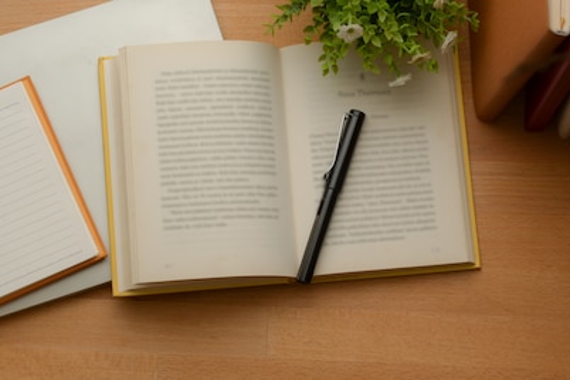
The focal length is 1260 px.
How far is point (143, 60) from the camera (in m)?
0.948
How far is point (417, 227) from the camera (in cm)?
96.0
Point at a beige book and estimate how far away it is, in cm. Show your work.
Location: (268, 166)
Endpoints: (107, 158), (467, 180)
Apparent span = sqrt((467 - 107)^2 + (180 - 158)^2) = 361 px
Real span ≈ 27.2 cm
Depth = focal length * real span / apparent span = 1260 * 27.2 / 361 = 94.9 cm
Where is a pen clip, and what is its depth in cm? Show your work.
Location: (338, 146)
Endpoints: (326, 180), (348, 112)
Apparent span = sqrt((348 - 326)^2 + (180 - 112)^2) = 71 px
Real span ≈ 5.4 cm
Depth = focal length * real span / apparent span = 1260 * 5.4 / 71 = 95.8 cm
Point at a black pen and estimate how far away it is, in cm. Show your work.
Location: (331, 192)
Endpoints: (302, 282), (356, 109)
Apparent span = sqrt((356 - 302)^2 + (282 - 109)^2) = 181 px
Real span ≈ 13.7 cm
Depth = focal length * real span / apparent span = 1260 * 13.7 / 181 = 95.4 cm
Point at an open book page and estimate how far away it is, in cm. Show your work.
Location: (204, 160)
Endpoints: (196, 44), (216, 277)
Apparent span = sqrt((216 - 196)^2 + (277 - 44)^2) = 234 px
Real span ≈ 17.5 cm
Depth = focal length * real span / apparent span = 1260 * 17.5 / 234 = 94.2 cm
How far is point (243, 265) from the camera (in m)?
0.931
